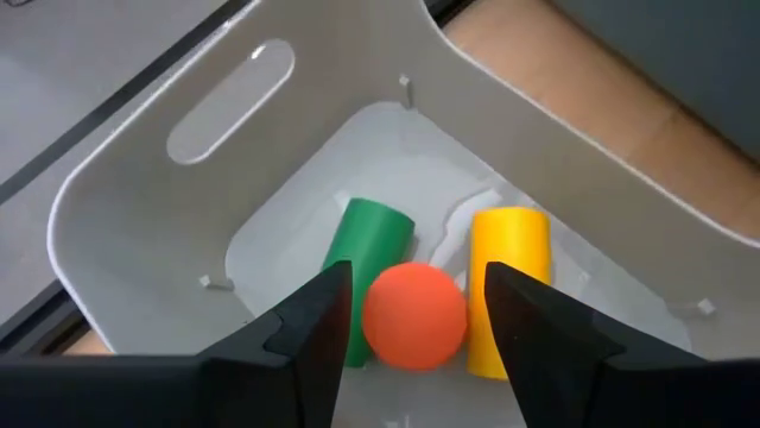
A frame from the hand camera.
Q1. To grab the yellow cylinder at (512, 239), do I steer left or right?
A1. It's right for the yellow cylinder at (512, 239).

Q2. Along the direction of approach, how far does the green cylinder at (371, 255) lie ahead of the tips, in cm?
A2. The green cylinder at (371, 255) is 3 cm ahead.

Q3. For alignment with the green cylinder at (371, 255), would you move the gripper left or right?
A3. Hmm, left.

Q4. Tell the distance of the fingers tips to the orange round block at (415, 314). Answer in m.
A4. The fingertips are 0.01 m from the orange round block at (415, 314).

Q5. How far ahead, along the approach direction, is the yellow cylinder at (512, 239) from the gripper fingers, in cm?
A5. The yellow cylinder at (512, 239) is 3 cm ahead.

